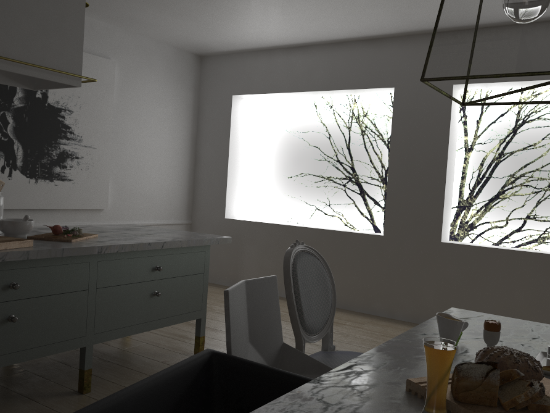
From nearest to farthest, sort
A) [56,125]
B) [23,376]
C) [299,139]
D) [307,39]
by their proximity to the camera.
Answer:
1. [23,376]
2. [56,125]
3. [307,39]
4. [299,139]

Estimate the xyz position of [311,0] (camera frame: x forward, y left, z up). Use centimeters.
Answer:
(387, -25, 146)

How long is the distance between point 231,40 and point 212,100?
32.2 inches

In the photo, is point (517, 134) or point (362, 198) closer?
point (517, 134)

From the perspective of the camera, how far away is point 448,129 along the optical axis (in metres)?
4.38

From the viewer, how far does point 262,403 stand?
1.41 meters

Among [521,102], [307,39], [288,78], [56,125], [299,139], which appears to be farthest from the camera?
[299,139]

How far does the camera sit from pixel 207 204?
5.77 meters

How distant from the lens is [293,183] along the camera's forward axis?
566cm

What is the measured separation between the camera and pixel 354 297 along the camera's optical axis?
4822mm

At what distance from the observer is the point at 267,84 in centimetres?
535

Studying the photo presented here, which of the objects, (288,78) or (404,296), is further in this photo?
(288,78)

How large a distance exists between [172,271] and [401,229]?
226cm

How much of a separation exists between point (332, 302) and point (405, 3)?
245 centimetres

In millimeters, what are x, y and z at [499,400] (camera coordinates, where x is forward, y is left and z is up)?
(1161, -477, -412)

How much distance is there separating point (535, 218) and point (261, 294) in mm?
3372

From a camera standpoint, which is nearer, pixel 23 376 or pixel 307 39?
pixel 23 376

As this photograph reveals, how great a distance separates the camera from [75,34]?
107 inches

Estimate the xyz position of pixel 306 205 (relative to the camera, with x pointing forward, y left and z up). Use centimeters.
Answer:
(558, -32, 1)

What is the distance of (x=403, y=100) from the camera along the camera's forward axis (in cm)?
459

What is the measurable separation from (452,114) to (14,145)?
342 centimetres

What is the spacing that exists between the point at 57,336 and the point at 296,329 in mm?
1128

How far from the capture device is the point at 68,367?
2939mm
